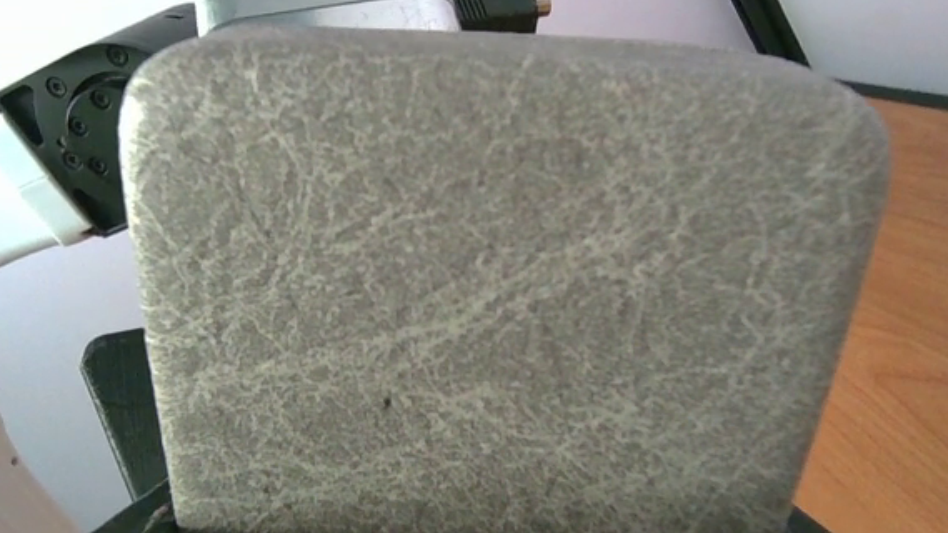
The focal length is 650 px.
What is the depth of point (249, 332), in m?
0.064
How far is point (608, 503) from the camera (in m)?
0.068
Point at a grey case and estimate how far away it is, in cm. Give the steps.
Position in the image: (498, 300)
Endpoints: (149, 345), (840, 345)
Apparent size = 840 - 149 = 691 px
True size ≈ 6.9 cm
Distance = focal length × true size / apparent size = 650 × 6.9 / 691 = 6.5 cm
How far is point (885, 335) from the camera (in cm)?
40.3
